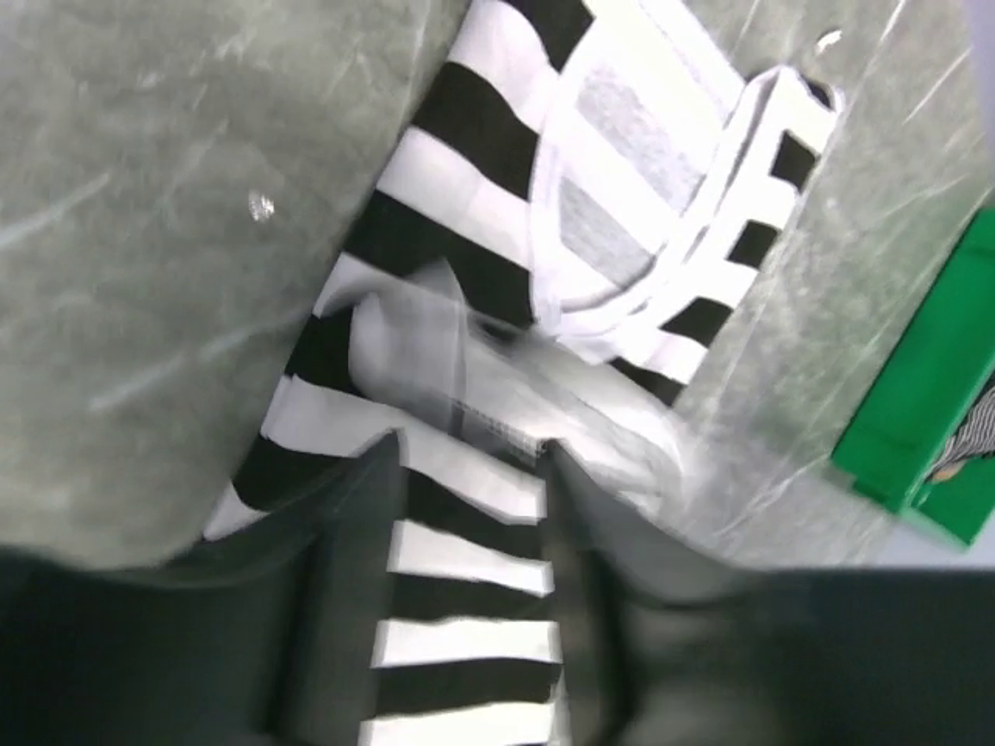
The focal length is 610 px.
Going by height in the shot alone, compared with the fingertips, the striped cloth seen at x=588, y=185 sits higher.
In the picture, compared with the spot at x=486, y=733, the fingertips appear higher.
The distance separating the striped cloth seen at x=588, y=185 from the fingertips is 11.7 cm.
